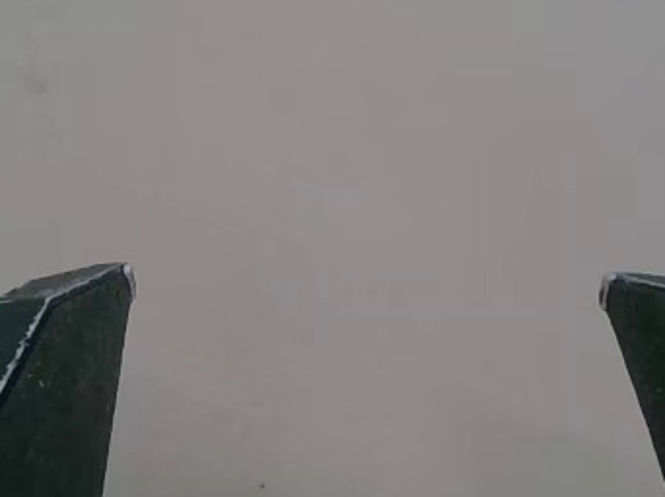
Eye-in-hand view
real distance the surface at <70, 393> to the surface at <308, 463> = 67 millimeters
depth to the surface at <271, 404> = 141 millimeters
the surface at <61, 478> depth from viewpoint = 72 millimeters
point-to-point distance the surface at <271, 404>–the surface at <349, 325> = 26 millimeters
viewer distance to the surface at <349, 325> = 158 millimeters
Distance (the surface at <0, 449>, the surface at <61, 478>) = 12 millimeters
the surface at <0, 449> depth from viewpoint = 61 millimeters
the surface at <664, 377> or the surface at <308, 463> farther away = The surface at <308, 463>
